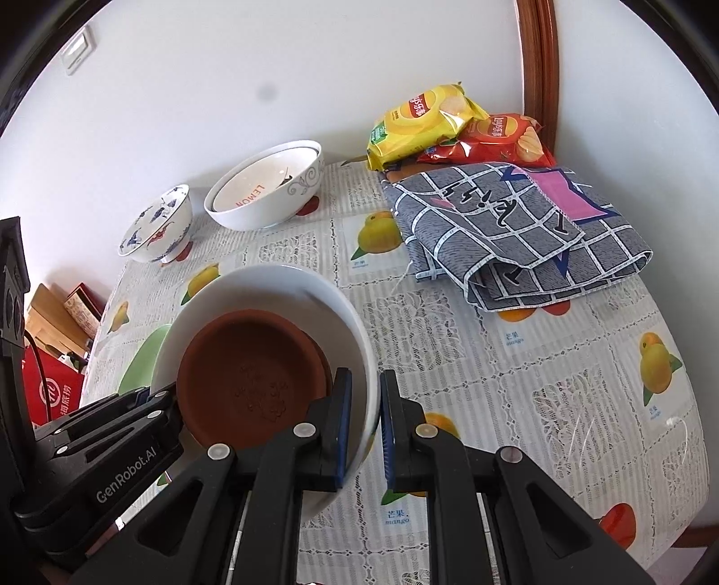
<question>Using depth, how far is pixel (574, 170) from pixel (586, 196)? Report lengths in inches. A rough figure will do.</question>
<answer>10 inches</answer>
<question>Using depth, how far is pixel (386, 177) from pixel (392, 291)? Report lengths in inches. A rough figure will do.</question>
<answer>8 inches</answer>
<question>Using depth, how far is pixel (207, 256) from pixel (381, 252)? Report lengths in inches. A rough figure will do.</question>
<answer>11 inches</answer>
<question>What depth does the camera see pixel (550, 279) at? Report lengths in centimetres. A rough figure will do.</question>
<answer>21 centimetres</answer>
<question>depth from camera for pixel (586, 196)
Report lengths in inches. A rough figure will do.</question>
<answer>9 inches</answer>
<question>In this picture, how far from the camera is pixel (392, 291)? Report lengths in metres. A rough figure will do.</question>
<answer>0.27 metres</answer>
